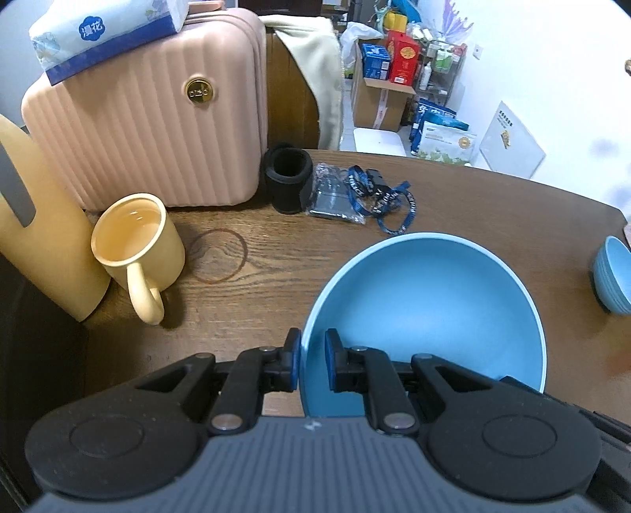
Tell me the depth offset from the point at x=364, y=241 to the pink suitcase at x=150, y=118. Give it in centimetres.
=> -12.9
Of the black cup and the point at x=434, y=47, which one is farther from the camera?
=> point at x=434, y=47
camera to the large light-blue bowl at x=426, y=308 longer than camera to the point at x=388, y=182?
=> No.
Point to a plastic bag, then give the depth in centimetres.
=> x=330, y=192, 39.2 centimetres
